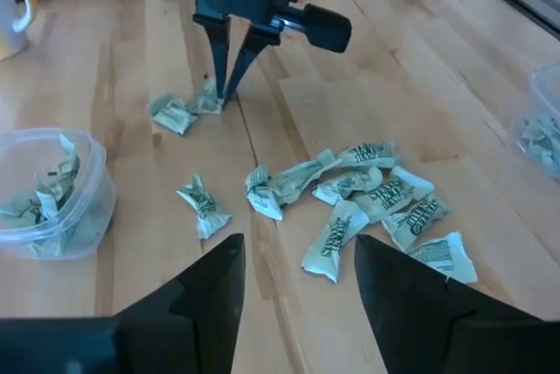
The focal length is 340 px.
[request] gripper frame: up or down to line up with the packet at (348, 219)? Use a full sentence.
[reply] For pointing at the packet at (348, 219), the required vertical shift in the gripper's frame is down.
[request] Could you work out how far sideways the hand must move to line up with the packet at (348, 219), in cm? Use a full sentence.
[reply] The off-center distance of the packet at (348, 219) from the gripper centerline is 4.4 centimeters to the right.
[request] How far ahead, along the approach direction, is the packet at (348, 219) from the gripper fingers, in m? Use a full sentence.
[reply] In the gripper's forward direction, the gap from the tips to the packet at (348, 219) measures 0.119 meters.
